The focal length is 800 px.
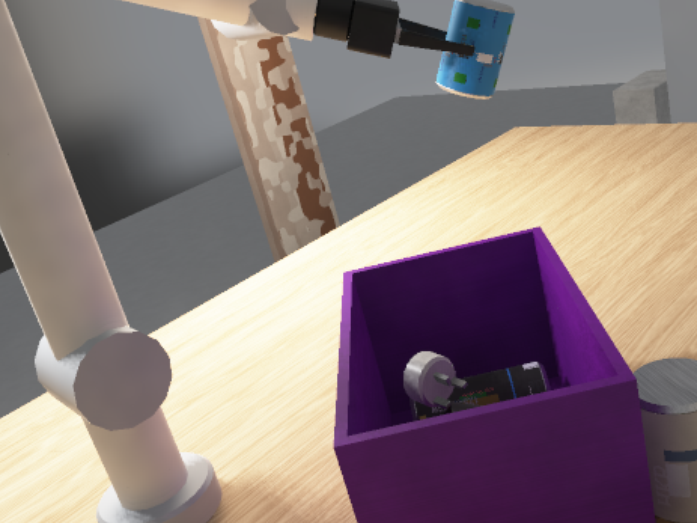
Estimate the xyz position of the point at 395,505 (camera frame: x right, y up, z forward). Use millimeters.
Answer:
(32, -164, 535)

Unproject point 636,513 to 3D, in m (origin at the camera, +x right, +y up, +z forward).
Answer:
(0.199, -0.174, 0.535)

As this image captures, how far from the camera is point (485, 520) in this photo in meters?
0.539

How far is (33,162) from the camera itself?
64.7 centimetres

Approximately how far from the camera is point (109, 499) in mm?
786

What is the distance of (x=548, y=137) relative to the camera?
168.8cm

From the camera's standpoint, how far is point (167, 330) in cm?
123.6

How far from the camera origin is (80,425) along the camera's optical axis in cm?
102.2

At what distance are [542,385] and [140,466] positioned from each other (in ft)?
1.242

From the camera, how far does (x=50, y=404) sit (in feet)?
3.614

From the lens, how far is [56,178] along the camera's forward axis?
0.662 metres

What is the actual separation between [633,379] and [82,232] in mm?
454
